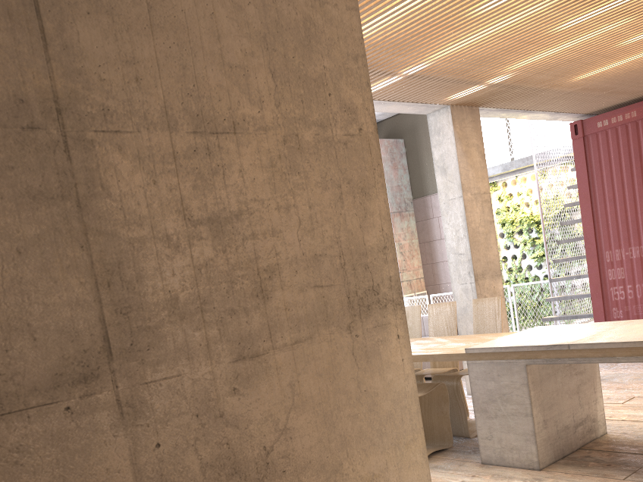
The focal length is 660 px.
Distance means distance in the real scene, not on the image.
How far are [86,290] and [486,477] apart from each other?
3.36 m

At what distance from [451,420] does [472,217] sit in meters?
2.61

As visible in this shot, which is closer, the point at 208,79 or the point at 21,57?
the point at 21,57

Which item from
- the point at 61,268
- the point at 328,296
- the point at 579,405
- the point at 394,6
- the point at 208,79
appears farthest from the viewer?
the point at 579,405

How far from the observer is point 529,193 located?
45.7 ft

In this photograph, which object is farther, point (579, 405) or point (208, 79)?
point (579, 405)

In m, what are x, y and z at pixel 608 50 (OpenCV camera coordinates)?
(2.66, -1.73, 6.60)

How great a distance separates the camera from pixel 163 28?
2.84 m

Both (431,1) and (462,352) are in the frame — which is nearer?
(431,1)

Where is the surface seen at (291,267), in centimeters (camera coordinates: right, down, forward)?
(-14, 12, 307)

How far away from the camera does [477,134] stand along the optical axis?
791 centimetres

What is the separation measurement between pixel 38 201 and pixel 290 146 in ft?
3.93

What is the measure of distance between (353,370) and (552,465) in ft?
7.55

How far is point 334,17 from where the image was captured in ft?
11.5

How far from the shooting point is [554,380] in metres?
4.83

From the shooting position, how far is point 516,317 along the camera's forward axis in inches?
461

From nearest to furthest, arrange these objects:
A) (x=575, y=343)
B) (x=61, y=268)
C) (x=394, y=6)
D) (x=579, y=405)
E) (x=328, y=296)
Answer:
(x=61, y=268)
(x=328, y=296)
(x=575, y=343)
(x=394, y=6)
(x=579, y=405)

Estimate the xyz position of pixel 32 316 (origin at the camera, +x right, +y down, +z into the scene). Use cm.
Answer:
(-101, 26, 229)

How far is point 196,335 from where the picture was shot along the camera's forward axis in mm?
2695

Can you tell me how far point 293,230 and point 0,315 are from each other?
1.34 meters

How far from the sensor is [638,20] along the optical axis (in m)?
5.88

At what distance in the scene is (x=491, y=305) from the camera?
629 cm

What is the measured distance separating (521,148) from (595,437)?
856 centimetres
